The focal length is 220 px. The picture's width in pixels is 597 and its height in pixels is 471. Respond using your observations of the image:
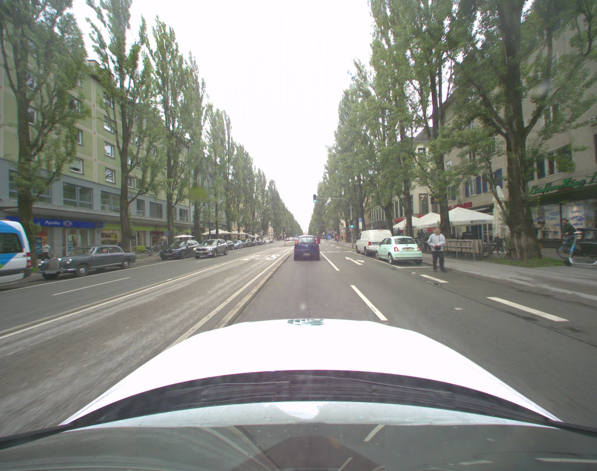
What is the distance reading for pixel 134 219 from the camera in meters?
26.7

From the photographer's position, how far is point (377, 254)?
1421 cm

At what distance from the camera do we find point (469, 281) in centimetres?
715

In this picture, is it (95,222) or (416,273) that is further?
(95,222)

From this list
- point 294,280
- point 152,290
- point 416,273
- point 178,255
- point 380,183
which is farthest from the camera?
point 178,255

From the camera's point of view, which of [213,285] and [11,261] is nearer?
[213,285]

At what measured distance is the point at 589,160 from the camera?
1272 centimetres

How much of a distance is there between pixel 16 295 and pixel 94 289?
216 cm

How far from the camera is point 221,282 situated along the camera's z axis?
7083 millimetres

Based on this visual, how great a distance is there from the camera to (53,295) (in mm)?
6897

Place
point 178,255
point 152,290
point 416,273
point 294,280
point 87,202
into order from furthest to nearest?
1. point 87,202
2. point 178,255
3. point 416,273
4. point 294,280
5. point 152,290

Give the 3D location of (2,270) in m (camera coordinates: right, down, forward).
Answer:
(-10.67, 1.26, 7.93)

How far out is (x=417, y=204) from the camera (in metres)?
33.6

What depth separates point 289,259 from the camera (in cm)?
1519

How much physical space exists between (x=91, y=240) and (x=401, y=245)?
2957 centimetres

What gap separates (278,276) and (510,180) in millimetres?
11369

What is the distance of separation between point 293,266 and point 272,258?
3.60 metres

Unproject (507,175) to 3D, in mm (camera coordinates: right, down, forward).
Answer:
(9779, -2775, 10681)

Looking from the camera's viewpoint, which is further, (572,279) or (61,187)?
(61,187)

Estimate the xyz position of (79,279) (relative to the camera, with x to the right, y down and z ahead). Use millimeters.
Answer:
(-10147, 2050, 10166)

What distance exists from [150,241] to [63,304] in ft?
98.6

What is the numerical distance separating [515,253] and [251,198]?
2311 inches

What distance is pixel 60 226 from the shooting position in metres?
20.0
